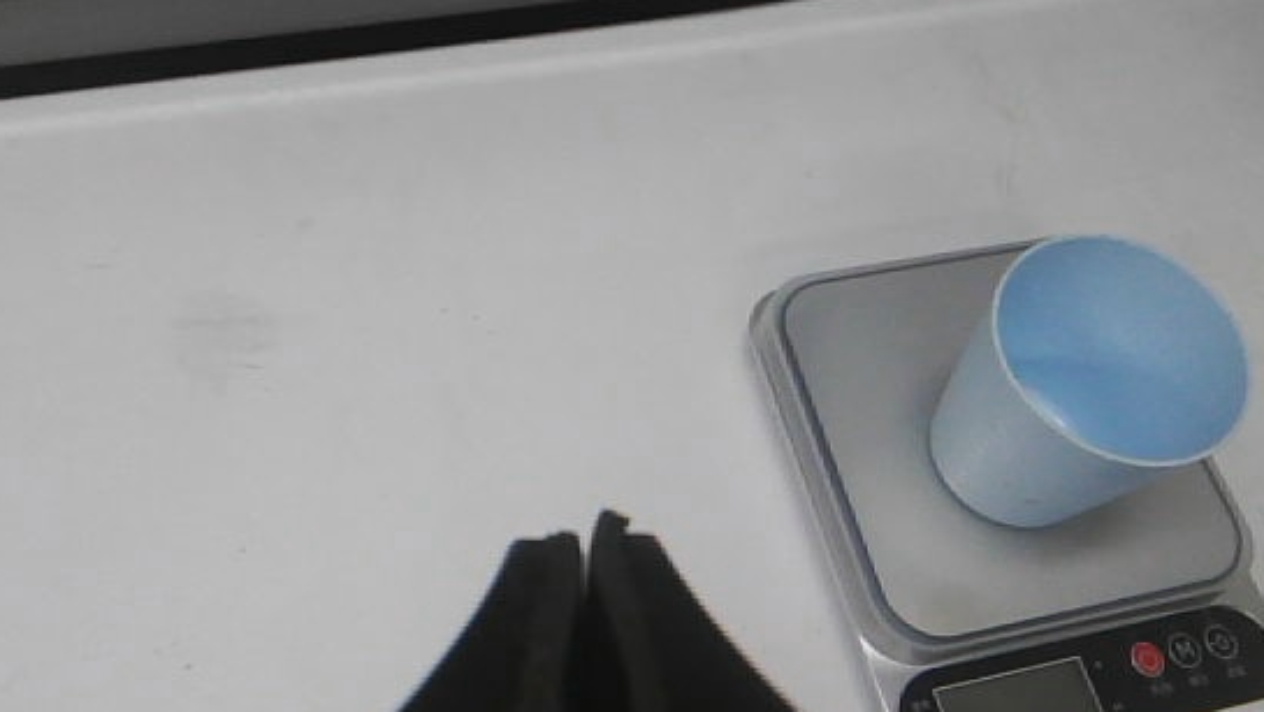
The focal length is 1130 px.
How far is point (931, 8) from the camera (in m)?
0.56
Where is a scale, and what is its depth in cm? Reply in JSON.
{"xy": [1098, 657], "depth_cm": 38.7}
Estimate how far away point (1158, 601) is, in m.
0.38
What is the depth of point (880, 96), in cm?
52.7
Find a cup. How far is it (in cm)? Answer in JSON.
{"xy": [1102, 376], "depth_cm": 36.8}
